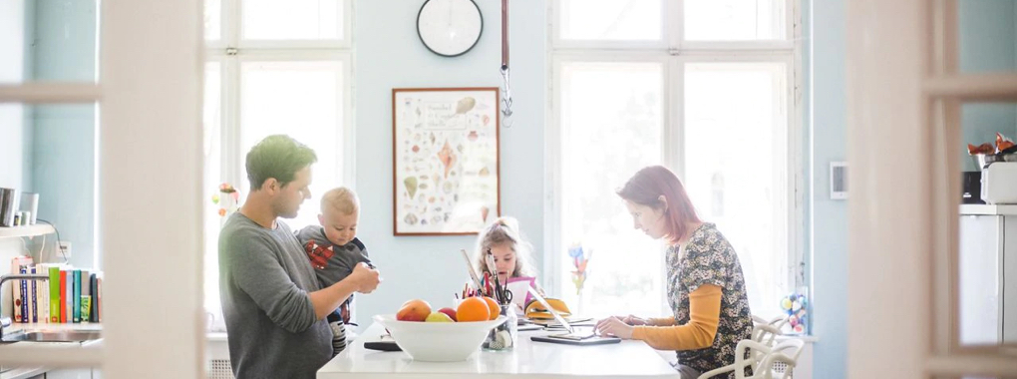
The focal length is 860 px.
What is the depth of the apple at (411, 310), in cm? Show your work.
Endpoints: (397, 312), (431, 311)
Physical size ≈ 8.9 cm
Apparent size = √((431 - 397)² + (312 - 311)²) = 34 px
Depth = focal length × physical size / apparent size = 860 × 8.9 / 34 = 225.1 cm
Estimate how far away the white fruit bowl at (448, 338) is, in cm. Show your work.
Endpoints: (374, 319), (507, 321)
Physical size ≈ 33.9 cm
Apparent size = √((507 - 374)² + (321 - 319)²) = 133 px
Depth = focal length × physical size / apparent size = 860 × 33.9 / 133 = 219.2 cm
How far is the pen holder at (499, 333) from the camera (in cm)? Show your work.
Endpoints: (513, 304), (490, 350)
Physical size ≈ 14.7 cm
Apparent size = √((513 - 490)² + (350 - 304)²) = 51 px
Depth = focal length × physical size / apparent size = 860 × 14.7 / 51 = 247.9 cm
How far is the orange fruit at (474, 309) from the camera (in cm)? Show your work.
Endpoints: (456, 310), (490, 310)
Physical size ≈ 8.8 cm
Apparent size = 490 - 456 = 34 px
Depth = focal length × physical size / apparent size = 860 × 8.8 / 34 = 222.6 cm
